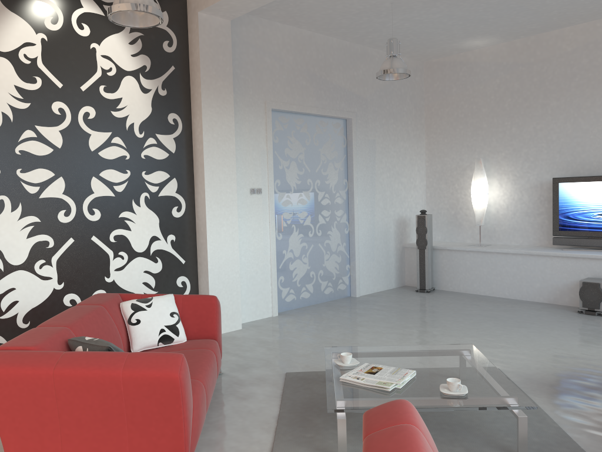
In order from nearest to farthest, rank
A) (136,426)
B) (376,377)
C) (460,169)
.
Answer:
(136,426) < (376,377) < (460,169)

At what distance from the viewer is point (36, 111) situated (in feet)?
14.5

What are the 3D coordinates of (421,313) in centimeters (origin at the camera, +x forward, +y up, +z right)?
(615, -104, 143)

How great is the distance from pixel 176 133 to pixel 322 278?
280cm

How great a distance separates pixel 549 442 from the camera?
2.92 m

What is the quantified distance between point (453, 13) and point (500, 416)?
467cm

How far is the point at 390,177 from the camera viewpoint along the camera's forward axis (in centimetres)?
777

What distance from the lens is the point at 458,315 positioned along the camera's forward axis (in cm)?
604

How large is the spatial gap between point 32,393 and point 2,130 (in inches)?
107

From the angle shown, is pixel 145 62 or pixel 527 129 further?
pixel 527 129

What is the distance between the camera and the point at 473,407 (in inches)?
108

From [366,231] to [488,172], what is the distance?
79.3 inches

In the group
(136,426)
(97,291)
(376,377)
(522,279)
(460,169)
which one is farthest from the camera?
(460,169)

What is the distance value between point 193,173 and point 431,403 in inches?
140

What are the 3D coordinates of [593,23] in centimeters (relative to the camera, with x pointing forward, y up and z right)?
(650, 253, 365)

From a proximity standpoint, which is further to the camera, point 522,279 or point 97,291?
point 522,279

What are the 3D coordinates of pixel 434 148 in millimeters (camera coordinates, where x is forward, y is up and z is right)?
(8253, 1233, 2117)

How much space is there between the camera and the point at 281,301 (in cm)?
647

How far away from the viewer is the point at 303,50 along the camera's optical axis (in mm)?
6504

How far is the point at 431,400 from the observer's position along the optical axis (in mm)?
2836

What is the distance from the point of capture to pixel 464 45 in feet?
24.4

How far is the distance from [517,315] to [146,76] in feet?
15.6

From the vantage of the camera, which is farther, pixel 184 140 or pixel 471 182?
pixel 471 182
